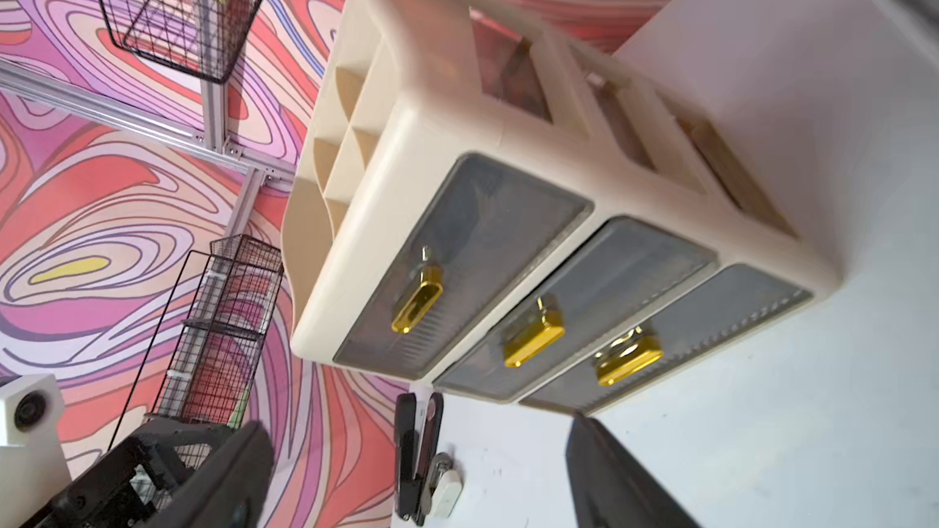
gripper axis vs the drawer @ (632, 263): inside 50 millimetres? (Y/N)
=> N
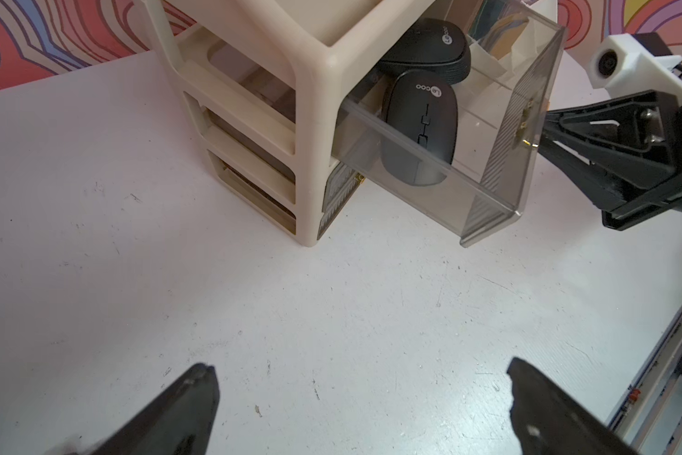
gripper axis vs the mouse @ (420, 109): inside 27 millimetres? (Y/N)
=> N
